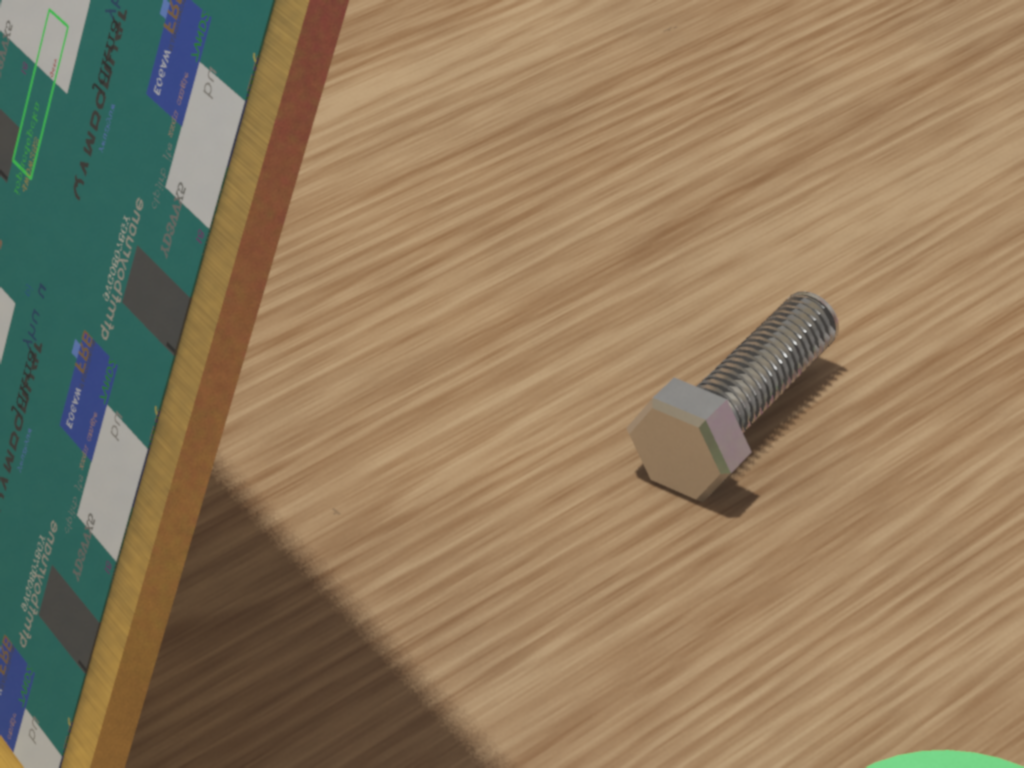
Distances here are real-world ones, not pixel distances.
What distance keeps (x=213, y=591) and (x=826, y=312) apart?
165mm

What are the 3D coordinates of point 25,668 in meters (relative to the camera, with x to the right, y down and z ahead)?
(-0.096, 0.056, 0.500)

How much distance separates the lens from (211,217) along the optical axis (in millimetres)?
442

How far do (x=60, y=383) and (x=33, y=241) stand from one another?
2.9cm

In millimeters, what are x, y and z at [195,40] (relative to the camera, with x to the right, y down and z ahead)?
(-56, -60, 444)

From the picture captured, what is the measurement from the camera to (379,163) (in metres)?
0.705

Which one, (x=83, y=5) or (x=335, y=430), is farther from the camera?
(x=335, y=430)

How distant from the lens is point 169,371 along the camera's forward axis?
1.491ft

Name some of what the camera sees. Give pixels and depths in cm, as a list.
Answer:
- bolt (731, 398): 59.3 cm

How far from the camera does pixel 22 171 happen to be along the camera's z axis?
0.493 metres

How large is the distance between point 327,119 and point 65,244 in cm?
25.0

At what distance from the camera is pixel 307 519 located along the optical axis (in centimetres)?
58.9

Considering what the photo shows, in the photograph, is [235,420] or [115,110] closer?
[115,110]

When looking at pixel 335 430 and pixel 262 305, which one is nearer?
pixel 335 430

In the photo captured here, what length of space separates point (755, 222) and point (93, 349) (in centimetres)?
25.3

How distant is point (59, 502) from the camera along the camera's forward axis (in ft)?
1.597

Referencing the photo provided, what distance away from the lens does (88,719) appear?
0.482 meters

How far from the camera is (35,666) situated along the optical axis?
496 mm
